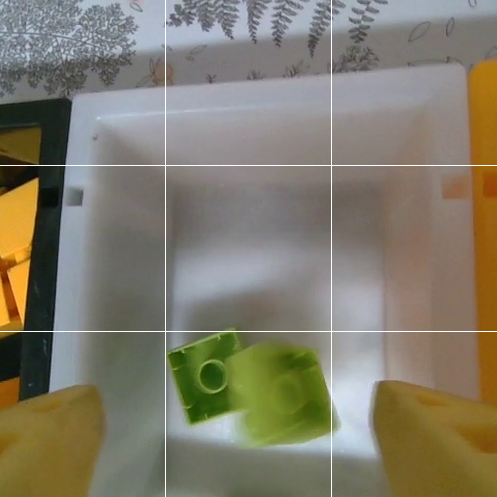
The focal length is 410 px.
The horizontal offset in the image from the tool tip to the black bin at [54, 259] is 2.3 inches left.
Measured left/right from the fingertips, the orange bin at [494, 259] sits 2.6 inches right.
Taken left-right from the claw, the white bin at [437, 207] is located 2.1 inches right.
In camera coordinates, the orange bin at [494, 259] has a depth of 4.0 inches.
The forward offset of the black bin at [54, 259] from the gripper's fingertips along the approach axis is 1.8 inches.
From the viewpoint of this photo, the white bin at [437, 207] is 4.2 inches away.
